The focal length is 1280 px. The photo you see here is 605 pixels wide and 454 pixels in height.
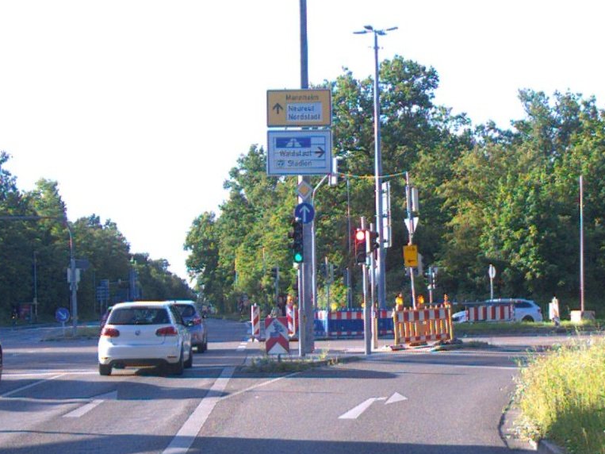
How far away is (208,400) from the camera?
792 inches

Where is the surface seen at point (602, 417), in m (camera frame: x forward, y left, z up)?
(12.69, -3.00, -1.81)

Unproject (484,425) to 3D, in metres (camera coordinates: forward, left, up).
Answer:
(16.12, -2.31, -2.41)

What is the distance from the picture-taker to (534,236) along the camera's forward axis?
78.9 metres

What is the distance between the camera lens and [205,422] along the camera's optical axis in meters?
16.6

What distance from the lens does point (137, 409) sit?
1890cm

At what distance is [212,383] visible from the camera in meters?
23.8

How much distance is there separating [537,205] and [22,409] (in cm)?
6394

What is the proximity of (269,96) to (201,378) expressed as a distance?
40.0 feet

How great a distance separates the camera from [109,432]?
15522 millimetres

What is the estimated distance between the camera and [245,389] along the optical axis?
2271 cm

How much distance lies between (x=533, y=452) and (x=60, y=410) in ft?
25.5

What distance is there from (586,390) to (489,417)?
263 cm

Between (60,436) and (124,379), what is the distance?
392 inches

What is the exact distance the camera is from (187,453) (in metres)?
13.2

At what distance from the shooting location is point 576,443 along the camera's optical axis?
39.9 ft

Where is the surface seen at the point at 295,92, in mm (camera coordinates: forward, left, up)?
(35601, 195, 3518)
